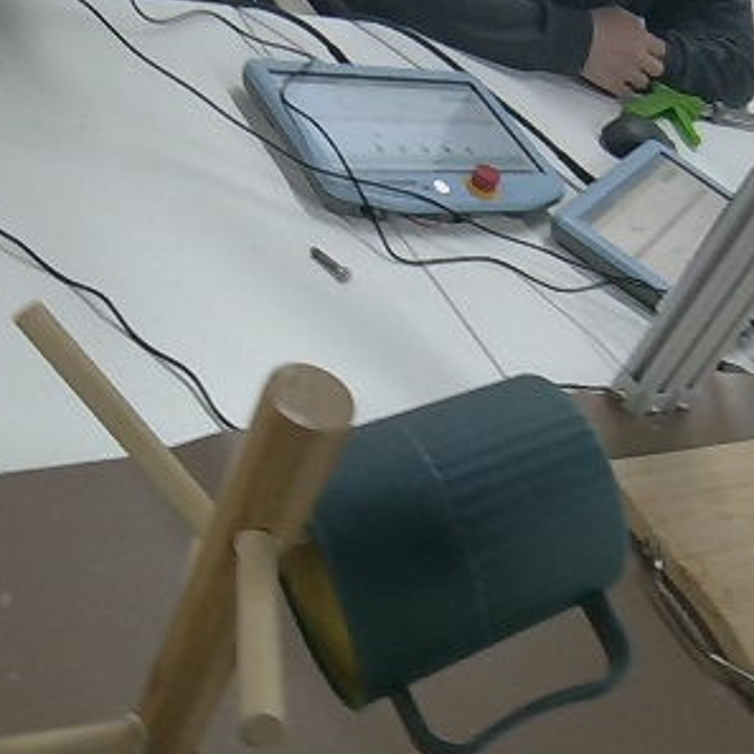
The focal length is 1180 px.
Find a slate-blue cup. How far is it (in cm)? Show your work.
Position in the image: (468, 516)
Endpoints: (307, 642), (619, 493)
Size in pixels = sqrt((619 - 307)^2 + (642 - 493)^2) = 346 px
Physical size ≈ 10.4 cm
Depth = focal length * physical size / size in pixels = 1180 * 10.4 / 346 = 35.5 cm
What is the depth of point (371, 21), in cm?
142.1
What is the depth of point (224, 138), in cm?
112.4
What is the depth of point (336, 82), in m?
1.220
